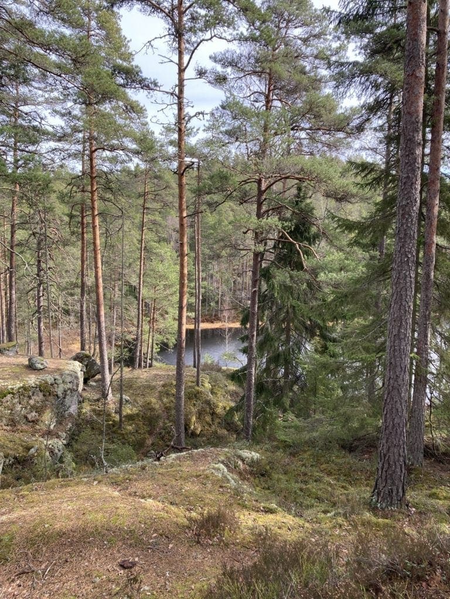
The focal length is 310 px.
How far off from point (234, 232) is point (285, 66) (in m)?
4.08

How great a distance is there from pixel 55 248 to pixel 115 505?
1225 centimetres

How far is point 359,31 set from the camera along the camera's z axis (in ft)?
21.0

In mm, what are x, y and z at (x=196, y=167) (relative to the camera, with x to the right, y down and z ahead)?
(-674, -3132, 7348)

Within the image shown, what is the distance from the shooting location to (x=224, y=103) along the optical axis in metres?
6.77

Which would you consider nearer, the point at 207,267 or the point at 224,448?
the point at 224,448

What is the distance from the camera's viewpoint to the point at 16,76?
6.06m

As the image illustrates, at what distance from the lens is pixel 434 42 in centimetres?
640

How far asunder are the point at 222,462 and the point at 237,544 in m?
2.96

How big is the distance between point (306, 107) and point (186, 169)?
3154mm

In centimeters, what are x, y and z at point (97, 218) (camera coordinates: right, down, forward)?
(-420, -267, 1021)

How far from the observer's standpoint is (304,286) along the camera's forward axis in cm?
906

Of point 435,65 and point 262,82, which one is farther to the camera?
point 262,82

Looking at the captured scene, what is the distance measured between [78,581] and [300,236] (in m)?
9.34

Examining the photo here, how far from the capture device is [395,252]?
4492 millimetres

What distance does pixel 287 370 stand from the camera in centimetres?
1050

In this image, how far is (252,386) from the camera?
9.16 metres

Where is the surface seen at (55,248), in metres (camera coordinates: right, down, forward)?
(-7.79, -2.33, 14.24)

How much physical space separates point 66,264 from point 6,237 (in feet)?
10.4

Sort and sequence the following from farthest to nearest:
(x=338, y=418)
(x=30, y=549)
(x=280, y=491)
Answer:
(x=338, y=418)
(x=280, y=491)
(x=30, y=549)

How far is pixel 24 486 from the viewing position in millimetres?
5215

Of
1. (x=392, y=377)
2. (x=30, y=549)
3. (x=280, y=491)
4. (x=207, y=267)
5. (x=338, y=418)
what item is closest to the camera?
(x=30, y=549)

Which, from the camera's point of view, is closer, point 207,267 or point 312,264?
point 312,264
